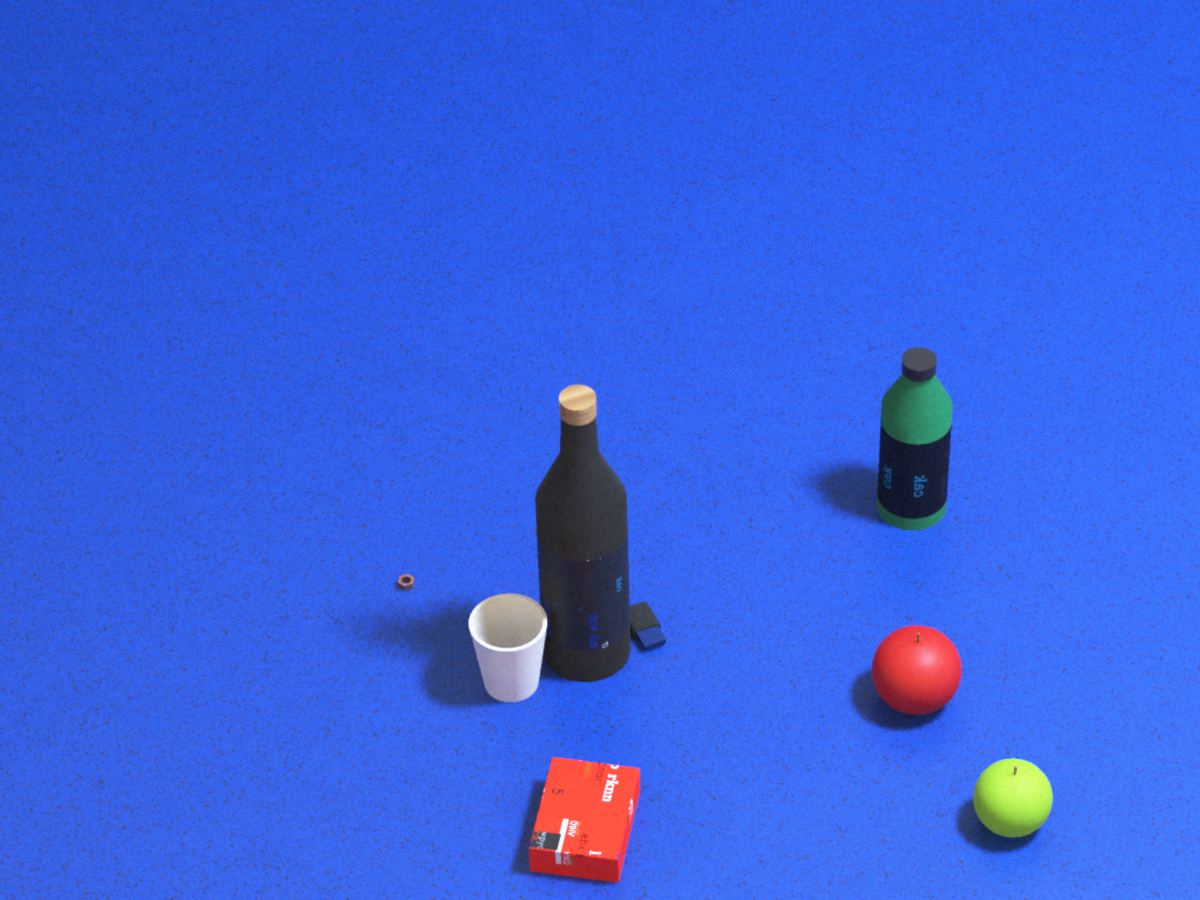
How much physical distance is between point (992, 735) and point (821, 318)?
1.743 ft

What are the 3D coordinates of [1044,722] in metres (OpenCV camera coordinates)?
(0.374, 0.229, 3.190)

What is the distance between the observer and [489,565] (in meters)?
3.332

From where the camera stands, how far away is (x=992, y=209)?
11.987 feet

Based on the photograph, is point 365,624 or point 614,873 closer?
point 614,873

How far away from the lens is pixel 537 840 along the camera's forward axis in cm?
307.1

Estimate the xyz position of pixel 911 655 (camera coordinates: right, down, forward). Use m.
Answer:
(0.259, 0.171, 3.156)

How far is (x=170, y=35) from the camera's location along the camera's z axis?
3871 millimetres

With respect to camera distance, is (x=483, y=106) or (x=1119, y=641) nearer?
(x=1119, y=641)

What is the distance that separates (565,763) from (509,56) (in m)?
0.967

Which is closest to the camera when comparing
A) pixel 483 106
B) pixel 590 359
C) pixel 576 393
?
pixel 576 393

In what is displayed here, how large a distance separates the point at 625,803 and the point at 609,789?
0.065 ft

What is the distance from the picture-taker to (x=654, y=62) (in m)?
3.823

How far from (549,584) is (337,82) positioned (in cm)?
83.6

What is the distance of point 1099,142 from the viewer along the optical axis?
3721mm

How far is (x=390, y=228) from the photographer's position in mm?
3653

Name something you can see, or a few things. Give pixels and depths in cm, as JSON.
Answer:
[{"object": "bottle", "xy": [583, 550], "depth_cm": 311.8}, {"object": "cup", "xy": [509, 644], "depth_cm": 323.5}]

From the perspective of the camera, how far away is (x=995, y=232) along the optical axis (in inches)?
142.91
